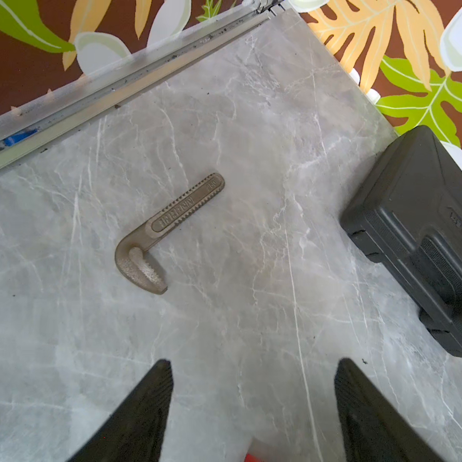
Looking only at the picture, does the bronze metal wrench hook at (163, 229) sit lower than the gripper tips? No.
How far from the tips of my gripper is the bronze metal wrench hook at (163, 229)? 15.5 centimetres.
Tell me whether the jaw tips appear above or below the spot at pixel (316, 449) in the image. Above.
